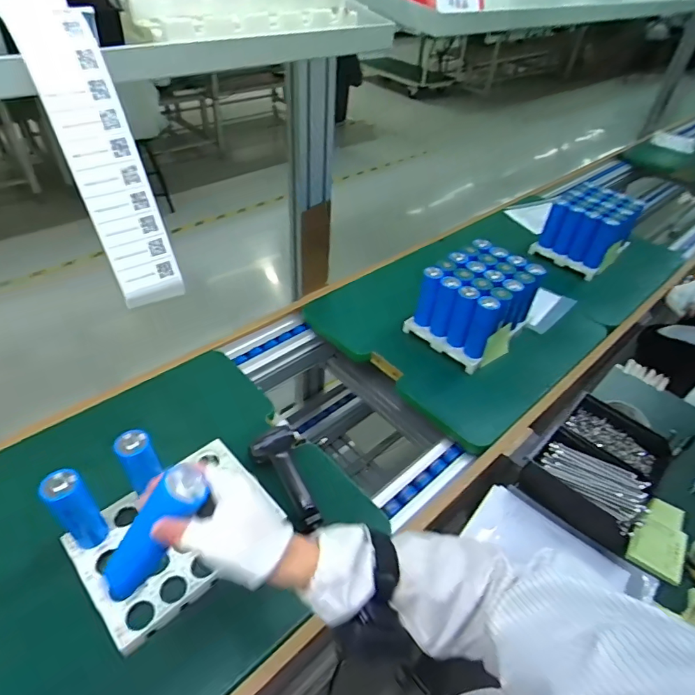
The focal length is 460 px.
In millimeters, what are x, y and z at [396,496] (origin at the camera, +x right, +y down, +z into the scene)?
(79, 239, 741)

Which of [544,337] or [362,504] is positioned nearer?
[362,504]

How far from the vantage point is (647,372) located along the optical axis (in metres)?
0.95

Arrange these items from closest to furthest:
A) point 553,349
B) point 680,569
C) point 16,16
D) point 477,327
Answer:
point 16,16
point 680,569
point 477,327
point 553,349

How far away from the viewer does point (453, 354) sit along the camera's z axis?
92.1 cm

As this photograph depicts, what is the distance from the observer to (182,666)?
0.69 metres

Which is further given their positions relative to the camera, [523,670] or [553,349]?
[553,349]

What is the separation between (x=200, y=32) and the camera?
442 millimetres

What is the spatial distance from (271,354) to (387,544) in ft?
2.03

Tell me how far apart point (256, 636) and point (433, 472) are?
0.38 m

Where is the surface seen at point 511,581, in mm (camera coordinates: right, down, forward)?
(151, 215, 425)

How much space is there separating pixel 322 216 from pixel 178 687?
874mm

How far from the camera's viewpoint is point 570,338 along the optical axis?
3.264ft

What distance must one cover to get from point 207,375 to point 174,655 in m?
0.43

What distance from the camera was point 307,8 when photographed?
0.49 metres

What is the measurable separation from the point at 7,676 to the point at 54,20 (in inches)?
30.23

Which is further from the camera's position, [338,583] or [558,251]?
[558,251]

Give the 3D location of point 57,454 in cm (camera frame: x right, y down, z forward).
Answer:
(-44.7, 16.6, 71.1)

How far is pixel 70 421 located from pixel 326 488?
0.42 metres

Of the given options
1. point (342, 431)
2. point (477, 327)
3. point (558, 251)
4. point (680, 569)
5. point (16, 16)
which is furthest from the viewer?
point (342, 431)

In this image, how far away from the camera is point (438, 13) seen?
641mm

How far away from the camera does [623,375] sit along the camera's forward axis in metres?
0.97

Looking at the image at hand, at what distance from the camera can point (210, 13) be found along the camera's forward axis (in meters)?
0.44
